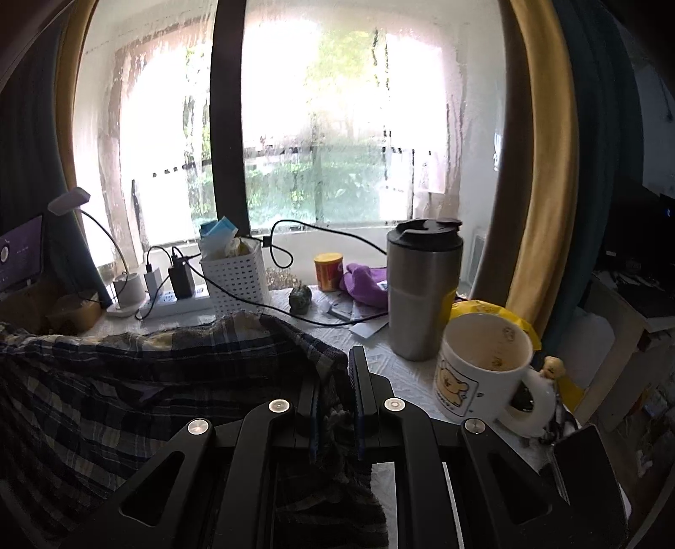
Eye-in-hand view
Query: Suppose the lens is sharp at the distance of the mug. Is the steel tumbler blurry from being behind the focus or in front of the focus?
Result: behind the focus
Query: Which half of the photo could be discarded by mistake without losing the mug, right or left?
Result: left
